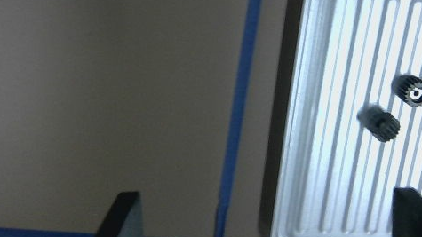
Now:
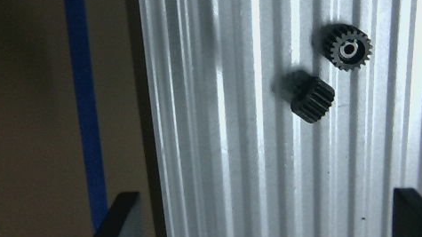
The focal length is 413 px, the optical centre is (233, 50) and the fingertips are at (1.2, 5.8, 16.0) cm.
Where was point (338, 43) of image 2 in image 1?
[411, 88]
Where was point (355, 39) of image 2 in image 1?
out of view
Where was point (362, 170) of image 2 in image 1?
[406, 177]
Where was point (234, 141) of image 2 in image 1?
[328, 144]
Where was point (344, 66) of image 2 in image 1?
[411, 103]
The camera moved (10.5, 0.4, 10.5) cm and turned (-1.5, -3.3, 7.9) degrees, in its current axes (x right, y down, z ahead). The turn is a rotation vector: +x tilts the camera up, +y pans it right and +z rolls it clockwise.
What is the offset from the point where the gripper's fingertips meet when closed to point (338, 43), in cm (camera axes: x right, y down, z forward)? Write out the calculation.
Same point in image 1: (411, 88)
Lens distortion: small
Corrected for the turn = (411, 88) rotated by (1.5, 3.3, -7.9) degrees = (443, 51)
Disparity in x = 443 - 338 = 105 px
Pixels from centre = 443 - 233 = 210 px
Depth = (focal length * move right - pixels from centre * move ahead) / disparity = (413 * 10.5 - 210 * 10.5) / 105 = (4336.5 - 2205) / 105 = 2131.5 / 105 = 20.3 cm
Right of the camera = (x - centre x) * depth / focal length = (338 - 233) * 20.3 / 413 = 5.2 cm
Down from the camera = (y - centre y) * depth / focal length = (43 - 50) * 20.3 / 413 = -0.3 cm
Offset = (right, down, depth) - fingertips = (5.2, -0.3, 20.3) - (1.2, 5.8, 16.0) = (4.0, -6.1, 4.3) cm
Between the fingers? no
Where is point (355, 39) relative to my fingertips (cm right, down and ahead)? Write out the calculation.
Same point in image 1: out of view, so can't triangulate
Estimated depth ~ 20.4 cm
Right of the camera = (x - centre x) * depth / focal length = (355 - 233) * 20.4 / 413 = 6.0 cm
Down from the camera = (y - centre y) * depth / focal length = (39 - 50) * 20.4 / 413 = -0.5 cm
Offset = (right, down, depth) - fingertips = (6.0, -0.5, 20.4) - (1.2, 5.8, 16.0) = (4.8, -6.3, 4.4) cm
Between the fingers? no
